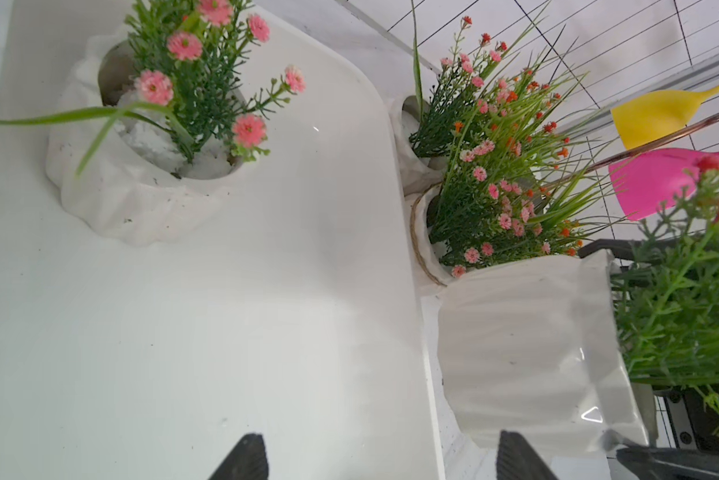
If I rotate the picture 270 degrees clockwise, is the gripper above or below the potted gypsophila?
below

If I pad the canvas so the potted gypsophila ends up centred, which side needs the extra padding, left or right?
right

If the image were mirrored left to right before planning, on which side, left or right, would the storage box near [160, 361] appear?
right

